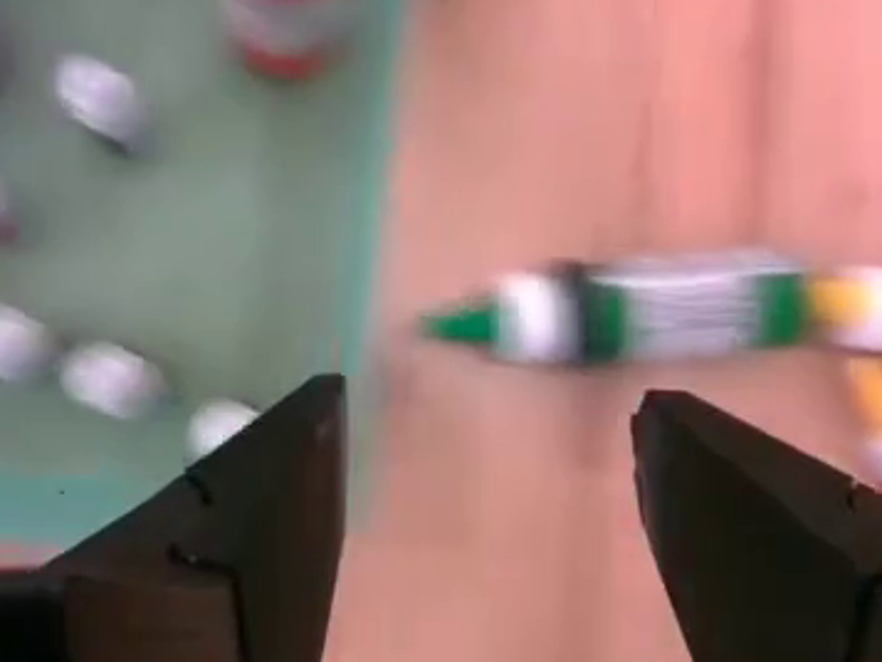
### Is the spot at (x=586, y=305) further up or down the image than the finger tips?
Up

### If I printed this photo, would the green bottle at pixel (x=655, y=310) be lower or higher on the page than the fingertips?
Higher

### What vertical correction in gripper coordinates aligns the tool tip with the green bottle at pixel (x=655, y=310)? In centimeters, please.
down by 3.6

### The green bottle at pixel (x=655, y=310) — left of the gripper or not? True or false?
False

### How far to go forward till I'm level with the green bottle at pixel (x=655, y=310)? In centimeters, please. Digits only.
12.3

